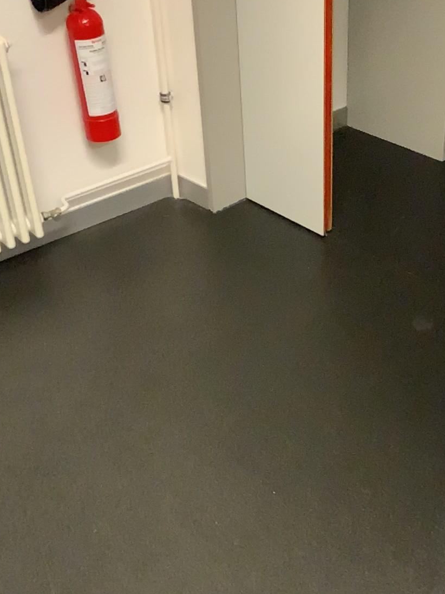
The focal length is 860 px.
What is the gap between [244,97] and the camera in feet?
9.03

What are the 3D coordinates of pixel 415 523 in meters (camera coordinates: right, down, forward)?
(0.40, 0.46, 1.76)

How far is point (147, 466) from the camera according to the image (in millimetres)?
1961

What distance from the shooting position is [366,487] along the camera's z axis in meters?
1.86

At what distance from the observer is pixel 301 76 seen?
2.54 metres

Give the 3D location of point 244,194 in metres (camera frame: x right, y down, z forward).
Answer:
(0.08, -0.35, 2.94)

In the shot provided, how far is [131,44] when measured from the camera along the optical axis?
9.02 feet

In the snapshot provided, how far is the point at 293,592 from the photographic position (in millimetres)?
1648

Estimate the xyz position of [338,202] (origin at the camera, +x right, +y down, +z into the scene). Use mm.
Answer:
(398, -323, 2943)

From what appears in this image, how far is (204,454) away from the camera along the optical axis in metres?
1.98

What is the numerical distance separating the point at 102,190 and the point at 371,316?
1065 millimetres

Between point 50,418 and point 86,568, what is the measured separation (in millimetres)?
478

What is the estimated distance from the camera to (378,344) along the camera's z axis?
227 centimetres

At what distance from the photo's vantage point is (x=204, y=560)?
1.73 m
